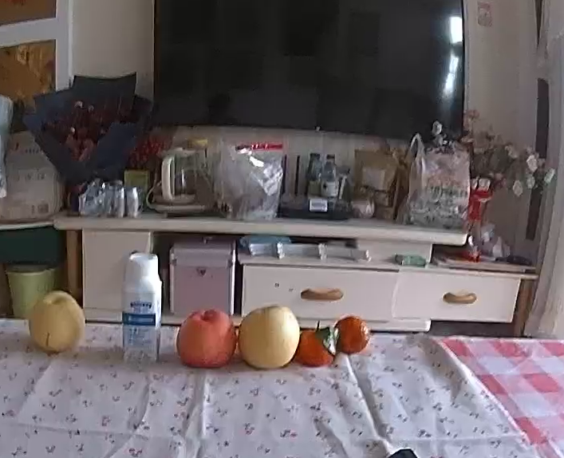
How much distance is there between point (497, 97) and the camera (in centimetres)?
195.4

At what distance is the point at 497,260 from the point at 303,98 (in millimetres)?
967

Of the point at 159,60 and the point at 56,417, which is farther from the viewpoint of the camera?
the point at 159,60

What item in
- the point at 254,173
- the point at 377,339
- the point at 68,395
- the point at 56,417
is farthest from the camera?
the point at 254,173

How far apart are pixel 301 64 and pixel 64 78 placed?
0.917 metres

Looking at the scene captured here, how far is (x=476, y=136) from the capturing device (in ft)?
6.432

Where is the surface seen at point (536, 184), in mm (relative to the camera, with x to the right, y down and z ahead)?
(998, -211, 1739)

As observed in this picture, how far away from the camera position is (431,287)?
175.7 cm

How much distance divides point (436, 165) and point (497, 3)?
0.910 metres

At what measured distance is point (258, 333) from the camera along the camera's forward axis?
60.3 centimetres

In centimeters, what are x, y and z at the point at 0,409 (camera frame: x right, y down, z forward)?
(-30.7, 19.2, 44.7)

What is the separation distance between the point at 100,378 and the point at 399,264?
135.5 centimetres

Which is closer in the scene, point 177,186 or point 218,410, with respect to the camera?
point 218,410

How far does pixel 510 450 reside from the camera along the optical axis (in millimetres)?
457

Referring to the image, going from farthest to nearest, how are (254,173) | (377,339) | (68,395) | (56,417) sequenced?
1. (254,173)
2. (377,339)
3. (68,395)
4. (56,417)

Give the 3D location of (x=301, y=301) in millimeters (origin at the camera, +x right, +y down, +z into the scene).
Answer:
(70, 247, 1690)

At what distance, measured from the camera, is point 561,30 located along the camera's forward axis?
63.71 inches

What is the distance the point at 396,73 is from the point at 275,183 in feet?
2.331

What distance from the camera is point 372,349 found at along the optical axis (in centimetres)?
69.3

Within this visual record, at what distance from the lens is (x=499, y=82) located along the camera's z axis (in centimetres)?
194.5

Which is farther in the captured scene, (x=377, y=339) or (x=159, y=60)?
(x=159, y=60)

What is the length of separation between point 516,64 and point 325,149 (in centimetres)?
99.9

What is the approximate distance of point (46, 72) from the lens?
68.51 inches
